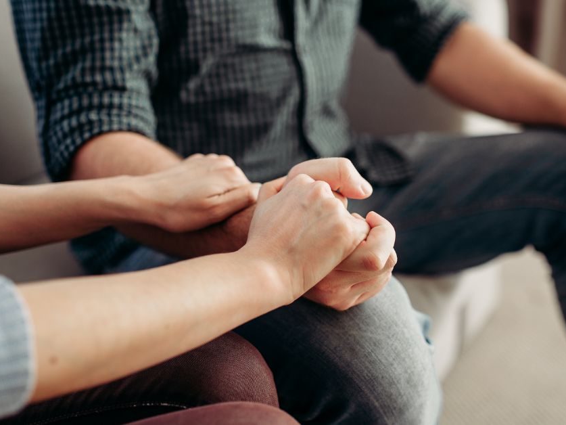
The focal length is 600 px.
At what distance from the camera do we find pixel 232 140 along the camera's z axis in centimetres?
84

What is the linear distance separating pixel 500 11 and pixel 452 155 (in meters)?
0.42

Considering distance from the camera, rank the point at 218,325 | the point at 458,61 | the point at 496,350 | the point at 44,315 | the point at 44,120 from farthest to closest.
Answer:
1. the point at 496,350
2. the point at 458,61
3. the point at 44,120
4. the point at 218,325
5. the point at 44,315

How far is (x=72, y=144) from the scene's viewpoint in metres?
0.70

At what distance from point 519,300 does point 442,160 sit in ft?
1.95

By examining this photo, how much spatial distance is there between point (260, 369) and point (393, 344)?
134 mm

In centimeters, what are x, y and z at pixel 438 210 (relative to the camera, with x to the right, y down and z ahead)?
(22, 0, 86)

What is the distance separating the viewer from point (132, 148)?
2.26 ft

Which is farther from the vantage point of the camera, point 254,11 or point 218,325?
point 254,11

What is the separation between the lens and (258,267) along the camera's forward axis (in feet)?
1.55

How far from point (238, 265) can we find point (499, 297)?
1.04 meters

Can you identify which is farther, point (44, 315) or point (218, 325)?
point (218, 325)

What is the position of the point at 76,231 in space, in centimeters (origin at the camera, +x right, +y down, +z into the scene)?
(-21, 2, 63)

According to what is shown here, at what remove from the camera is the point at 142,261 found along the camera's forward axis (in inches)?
29.0

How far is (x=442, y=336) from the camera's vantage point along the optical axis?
40.3 inches

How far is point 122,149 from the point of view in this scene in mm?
690

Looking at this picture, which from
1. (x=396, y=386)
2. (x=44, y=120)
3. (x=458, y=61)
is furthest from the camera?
(x=458, y=61)

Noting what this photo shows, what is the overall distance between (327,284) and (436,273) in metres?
0.42

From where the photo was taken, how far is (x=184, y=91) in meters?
0.80

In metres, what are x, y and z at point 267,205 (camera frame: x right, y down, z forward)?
(-0.01, -0.01, 0.55)

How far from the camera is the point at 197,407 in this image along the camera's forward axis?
48 cm

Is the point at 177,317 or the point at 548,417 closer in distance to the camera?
the point at 177,317

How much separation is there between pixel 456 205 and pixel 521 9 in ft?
4.69
